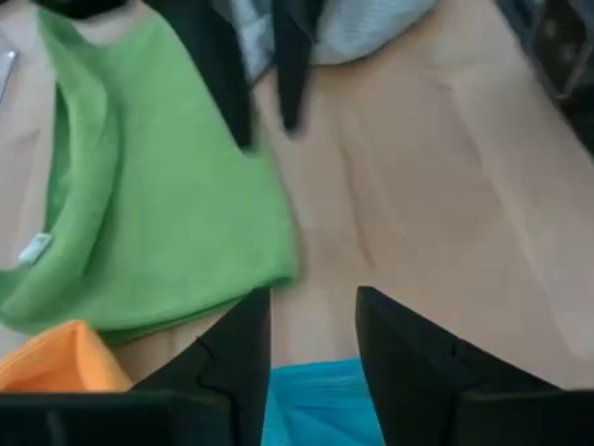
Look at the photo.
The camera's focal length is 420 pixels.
> Is the horizontal gap from the green towel at (168, 223) to the right edge bigger than half the image width?
yes
> For a person standing where the camera is and facing the same way, which hand, left or right, is nearer to the cloth at (62, 362)?
left
